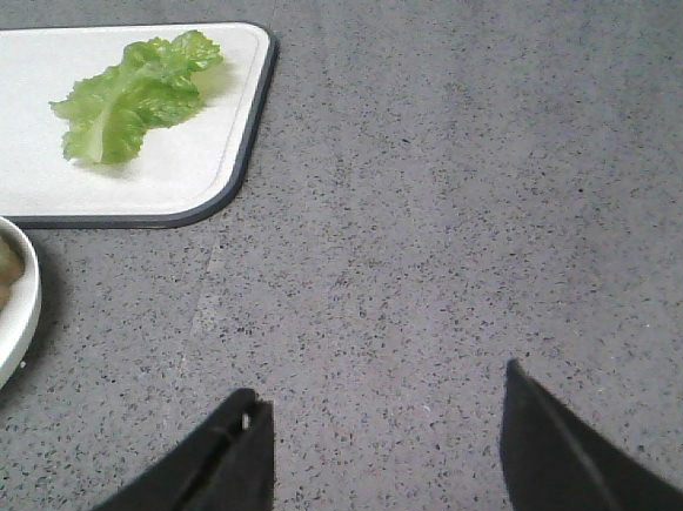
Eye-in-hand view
To centre the lettuce in view, should the wrist camera pan right or left? -> left
Suppose the arm on whichever side of the frame is closer handles the lettuce. Is that the left-side arm? -> yes
